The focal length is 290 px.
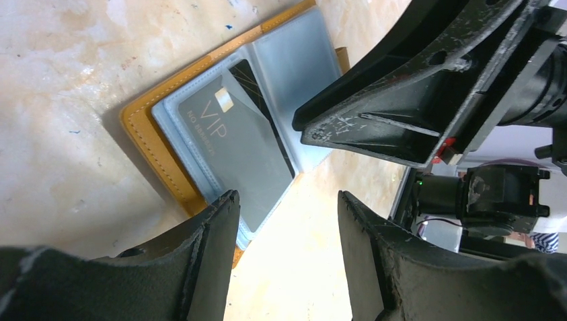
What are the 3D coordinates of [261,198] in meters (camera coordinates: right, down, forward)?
(-0.013, 0.023, 0.176)

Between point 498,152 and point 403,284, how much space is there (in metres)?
0.751

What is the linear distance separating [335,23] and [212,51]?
0.467 feet

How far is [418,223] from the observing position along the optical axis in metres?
0.444

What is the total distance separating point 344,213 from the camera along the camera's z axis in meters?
0.128

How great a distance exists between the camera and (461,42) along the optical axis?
0.135 metres

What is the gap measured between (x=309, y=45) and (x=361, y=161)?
14.9 cm

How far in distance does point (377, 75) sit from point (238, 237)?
0.122 metres

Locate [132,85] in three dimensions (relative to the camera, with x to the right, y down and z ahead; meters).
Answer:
(-0.064, -0.032, 0.123)

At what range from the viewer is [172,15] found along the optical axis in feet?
0.443

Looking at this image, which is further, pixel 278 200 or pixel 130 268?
pixel 278 200

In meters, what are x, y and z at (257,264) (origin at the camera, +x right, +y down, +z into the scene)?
(-0.017, 0.068, 0.191)

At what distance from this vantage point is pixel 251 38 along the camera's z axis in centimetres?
17.0

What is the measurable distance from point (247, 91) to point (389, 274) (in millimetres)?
123

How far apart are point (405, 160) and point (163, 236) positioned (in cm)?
14.3

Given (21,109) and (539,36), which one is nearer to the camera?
(21,109)

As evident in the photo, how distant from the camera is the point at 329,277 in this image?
267 mm

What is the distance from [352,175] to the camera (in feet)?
0.957

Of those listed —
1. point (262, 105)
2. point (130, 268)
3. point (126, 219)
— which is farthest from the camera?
point (262, 105)

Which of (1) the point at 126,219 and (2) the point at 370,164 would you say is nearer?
(1) the point at 126,219

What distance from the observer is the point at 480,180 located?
0.372 metres

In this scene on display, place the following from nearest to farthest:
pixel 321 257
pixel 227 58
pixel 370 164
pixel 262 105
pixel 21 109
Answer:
pixel 21 109 < pixel 227 58 < pixel 262 105 < pixel 321 257 < pixel 370 164

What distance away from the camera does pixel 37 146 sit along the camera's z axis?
0.100 meters
